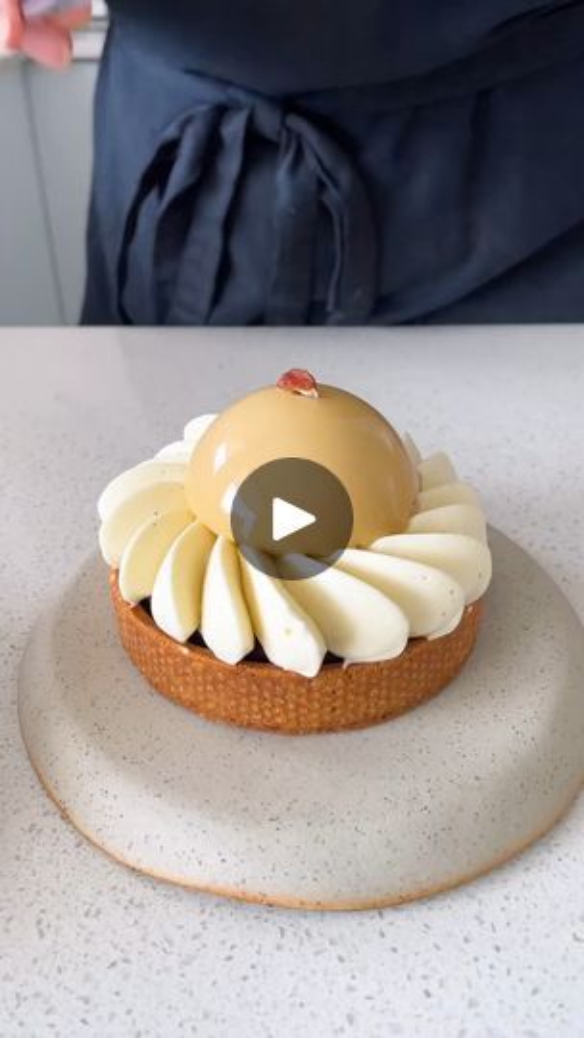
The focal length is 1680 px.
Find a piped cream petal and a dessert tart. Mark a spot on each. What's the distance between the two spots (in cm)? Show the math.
Piped cream petal: at (225, 606), depth ≈ 36.8 cm
Dessert tart: at (287, 598), depth ≈ 37.0 cm
Offset in the image plane ≈ 1.4 cm
Depth offset = 37.0 − 36.8 = 0.2 cm
Distance = √(offset in the image plane² + depth offset²) = √(1.4² + 0.2²) = 1.4 cm
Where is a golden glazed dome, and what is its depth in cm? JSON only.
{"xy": [312, 441], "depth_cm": 38.0}
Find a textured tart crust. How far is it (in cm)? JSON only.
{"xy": [291, 691], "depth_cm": 37.3}
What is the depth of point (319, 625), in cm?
37.1
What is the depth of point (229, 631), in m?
0.367
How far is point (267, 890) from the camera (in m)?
0.355
